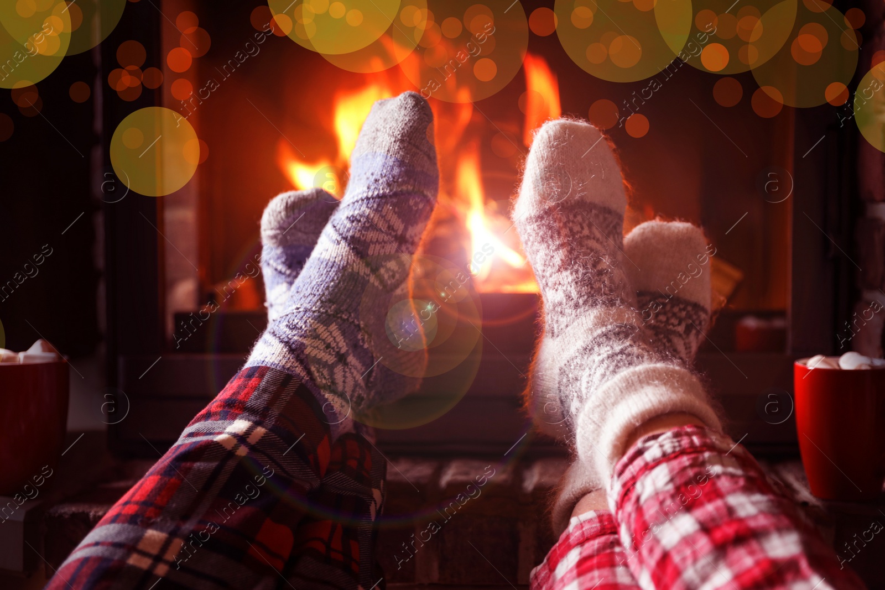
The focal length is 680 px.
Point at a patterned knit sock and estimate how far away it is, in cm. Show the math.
Pixel: (593, 297)
Edge pixels: (551, 122), (609, 478)
Span in the image = √((609 − 551)² + (478 − 122)²) = 361 px
Physical span ≈ 30.0 cm
Distance from the camera = focal length × physical span ÷ span in the image = 680 × 30.0 ÷ 361 = 56.5 cm
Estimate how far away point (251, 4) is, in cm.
74.0
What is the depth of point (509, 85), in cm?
76.8
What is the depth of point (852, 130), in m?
0.618
